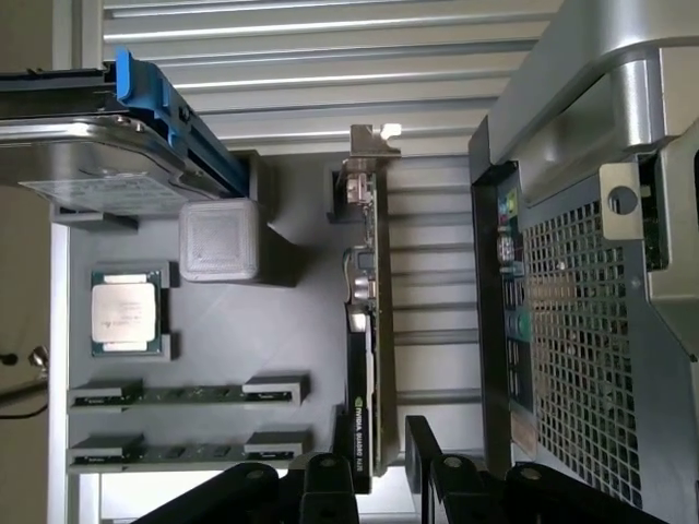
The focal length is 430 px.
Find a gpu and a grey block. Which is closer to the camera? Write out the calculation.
Gpu: pixel (367, 316), depth ≈ 20.4 cm
Grey block: pixel (223, 240), depth ≈ 14.7 cm
Depths: 14.7 < 20.4
Closer: grey block
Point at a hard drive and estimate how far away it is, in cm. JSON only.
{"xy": [98, 154], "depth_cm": 16.1}
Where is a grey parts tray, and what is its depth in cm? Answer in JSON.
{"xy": [285, 328], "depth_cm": 28.4}
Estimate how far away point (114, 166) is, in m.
0.176
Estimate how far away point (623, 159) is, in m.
0.136
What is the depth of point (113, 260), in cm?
29.1
